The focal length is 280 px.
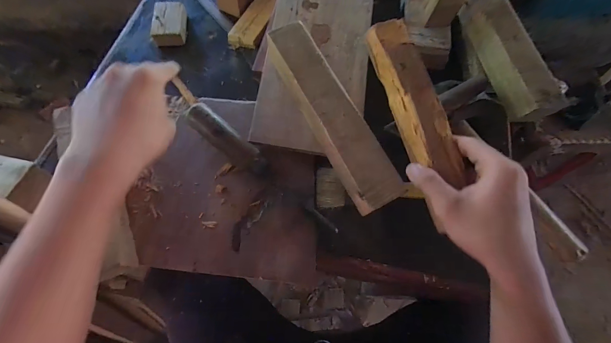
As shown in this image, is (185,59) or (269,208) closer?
(269,208)

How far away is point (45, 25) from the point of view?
0.840 metres

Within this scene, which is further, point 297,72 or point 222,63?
point 222,63

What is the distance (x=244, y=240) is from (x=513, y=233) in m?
0.255

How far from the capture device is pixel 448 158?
279 mm

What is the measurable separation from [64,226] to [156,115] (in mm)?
108

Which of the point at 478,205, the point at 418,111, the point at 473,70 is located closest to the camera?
the point at 478,205

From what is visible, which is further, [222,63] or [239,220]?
[222,63]

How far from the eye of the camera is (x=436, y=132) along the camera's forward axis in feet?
0.933

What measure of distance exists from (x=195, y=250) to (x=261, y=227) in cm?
7.5

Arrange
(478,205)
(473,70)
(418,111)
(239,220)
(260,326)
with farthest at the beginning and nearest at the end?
(260,326)
(473,70)
(239,220)
(418,111)
(478,205)

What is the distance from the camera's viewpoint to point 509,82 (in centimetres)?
36.3

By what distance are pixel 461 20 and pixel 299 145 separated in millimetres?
317

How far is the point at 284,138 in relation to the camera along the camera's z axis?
35.7 cm

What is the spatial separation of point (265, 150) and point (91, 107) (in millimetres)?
175

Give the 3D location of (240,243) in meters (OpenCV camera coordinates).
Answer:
(-0.073, 0.081, 0.319)

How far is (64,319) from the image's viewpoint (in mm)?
211

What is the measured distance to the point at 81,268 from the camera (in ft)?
0.701

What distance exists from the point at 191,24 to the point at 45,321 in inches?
17.11

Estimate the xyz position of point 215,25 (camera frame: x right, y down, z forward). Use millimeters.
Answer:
(-149, -242, 469)

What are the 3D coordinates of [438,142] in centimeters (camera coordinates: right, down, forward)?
(13.2, -2.9, 28.2)

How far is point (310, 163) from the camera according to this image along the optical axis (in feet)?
1.132

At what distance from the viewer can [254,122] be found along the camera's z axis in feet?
1.185
